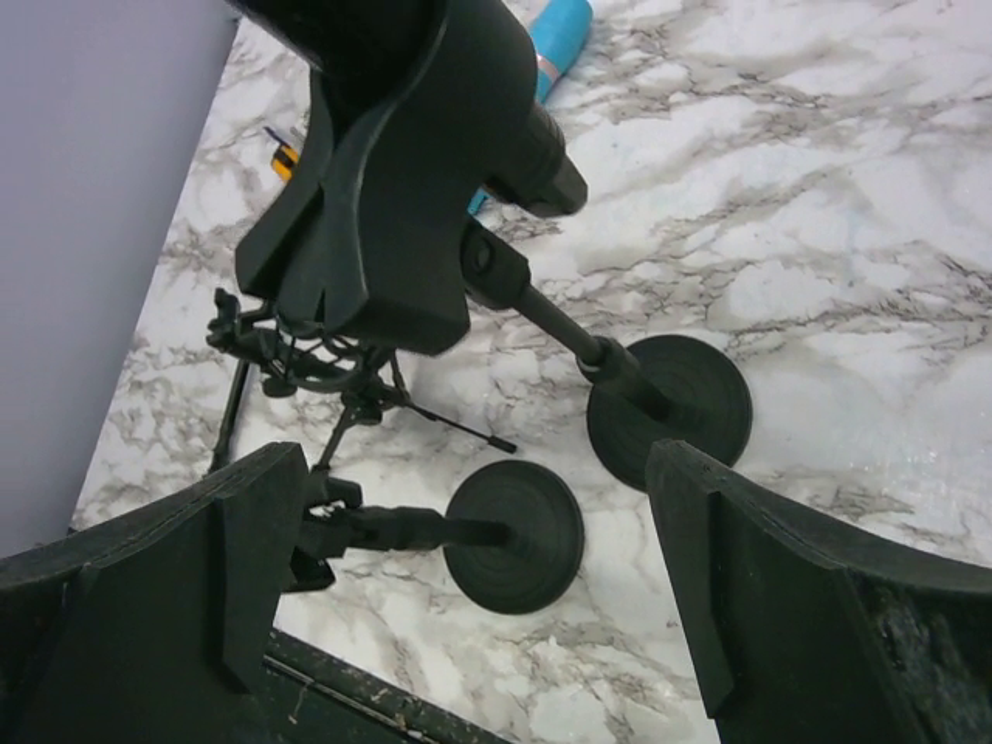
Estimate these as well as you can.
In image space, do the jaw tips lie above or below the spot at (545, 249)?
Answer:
In the photo, the jaw tips are below the spot at (545, 249).
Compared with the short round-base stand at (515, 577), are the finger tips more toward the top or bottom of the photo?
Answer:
The finger tips are nearer the top of the photo than the short round-base stand at (515, 577).
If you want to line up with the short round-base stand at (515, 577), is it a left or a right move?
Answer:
Going by the photo, right.
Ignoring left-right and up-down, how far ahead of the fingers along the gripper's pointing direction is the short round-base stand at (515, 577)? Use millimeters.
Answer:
It's 86 millimeters.
